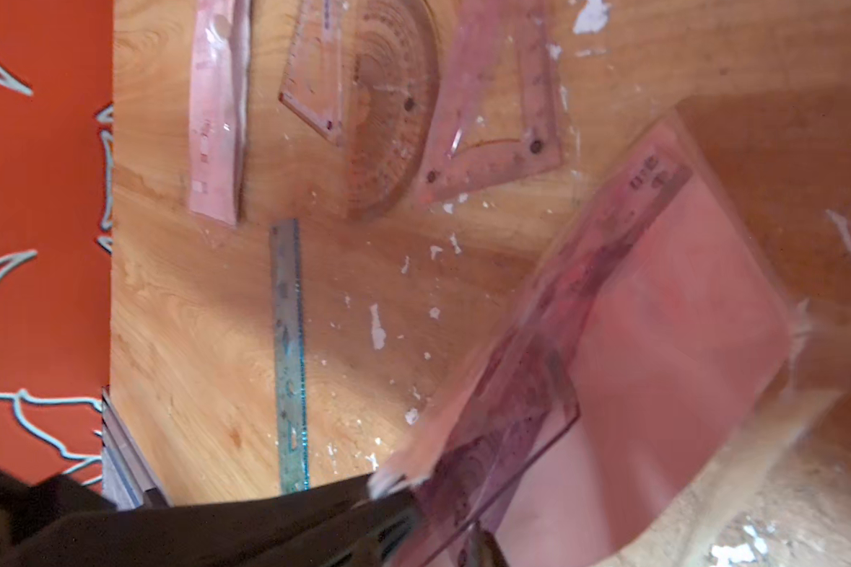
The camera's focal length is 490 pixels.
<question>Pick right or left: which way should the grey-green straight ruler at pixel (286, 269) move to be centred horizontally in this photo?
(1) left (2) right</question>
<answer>2</answer>
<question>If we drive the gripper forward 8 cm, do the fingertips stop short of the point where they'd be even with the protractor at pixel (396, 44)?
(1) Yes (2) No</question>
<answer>1</answer>
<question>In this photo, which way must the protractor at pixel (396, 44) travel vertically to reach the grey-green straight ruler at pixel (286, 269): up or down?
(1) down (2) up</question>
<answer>1</answer>
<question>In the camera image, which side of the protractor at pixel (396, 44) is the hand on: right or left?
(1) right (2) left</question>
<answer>1</answer>
